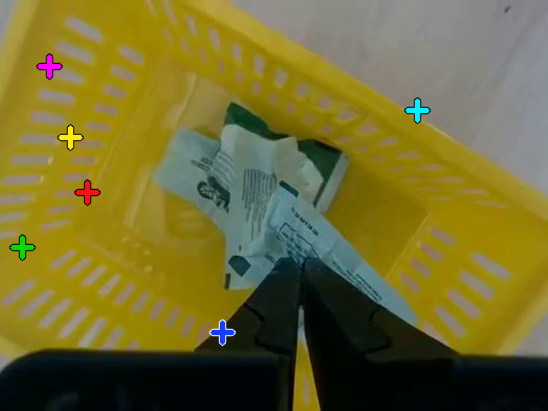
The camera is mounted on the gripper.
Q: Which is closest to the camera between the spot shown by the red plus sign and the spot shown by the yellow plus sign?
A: the spot shown by the yellow plus sign
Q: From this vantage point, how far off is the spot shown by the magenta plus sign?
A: 9.7 cm
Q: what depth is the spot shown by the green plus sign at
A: 12.1 cm
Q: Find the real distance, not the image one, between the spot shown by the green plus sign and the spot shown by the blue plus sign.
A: 9.7 cm
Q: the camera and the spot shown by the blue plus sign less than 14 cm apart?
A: yep
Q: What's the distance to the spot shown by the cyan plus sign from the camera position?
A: 14.6 cm
